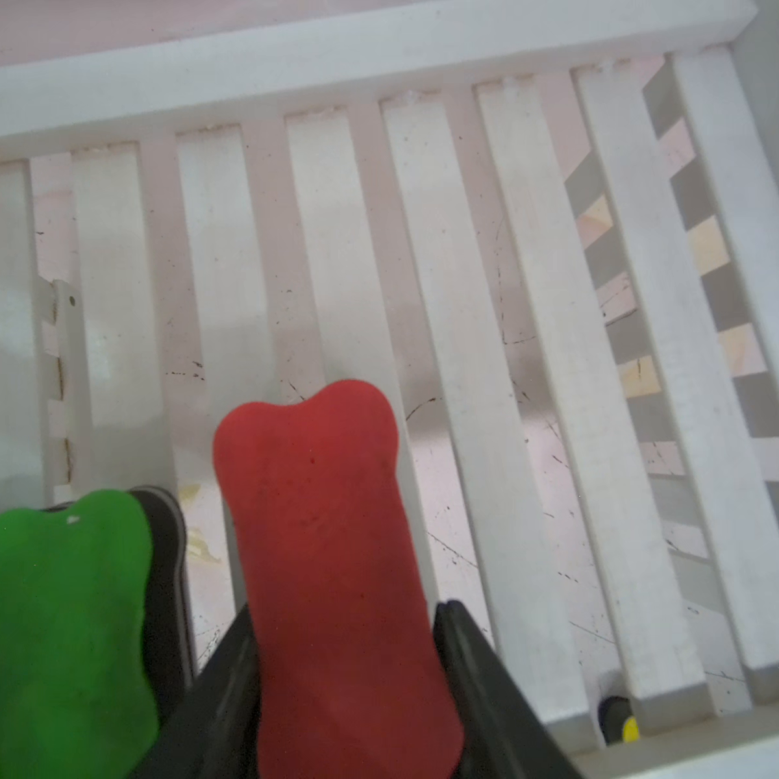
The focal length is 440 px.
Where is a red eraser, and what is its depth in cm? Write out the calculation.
Position in the image: (358, 707)
Opposite edges: (248, 601), (418, 576)
Size in pixels = √((418 − 248)² + (601 − 576)²) = 172 px
Actual size ≈ 3.2 cm
Depth = focal length × actual size ÷ size in pixels = 440 × 3.2 ÷ 172 = 8.2 cm
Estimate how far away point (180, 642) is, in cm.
8.9
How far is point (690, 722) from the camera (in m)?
0.105
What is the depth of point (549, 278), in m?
0.124
